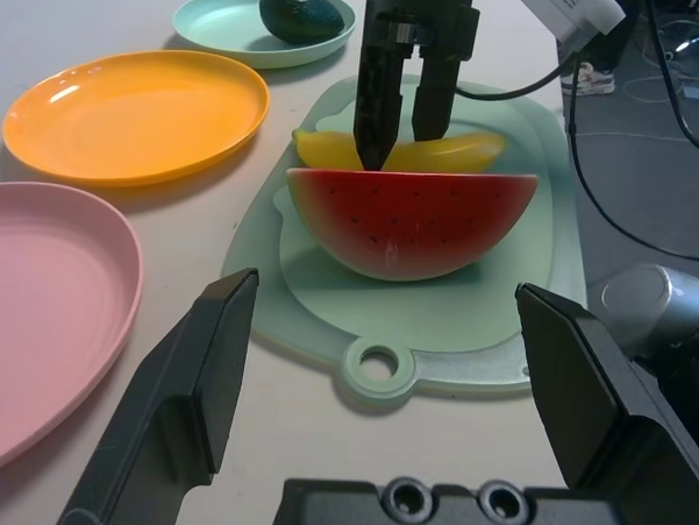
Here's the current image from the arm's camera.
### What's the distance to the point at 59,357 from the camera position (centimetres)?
approximately 22 centimetres

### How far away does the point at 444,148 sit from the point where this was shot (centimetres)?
approximately 32 centimetres

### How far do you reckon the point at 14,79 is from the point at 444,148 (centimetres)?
approximately 40 centimetres

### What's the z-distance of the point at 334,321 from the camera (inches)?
approximately 9 inches

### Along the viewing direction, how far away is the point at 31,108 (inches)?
approximately 14 inches

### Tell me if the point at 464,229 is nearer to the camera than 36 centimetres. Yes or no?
yes

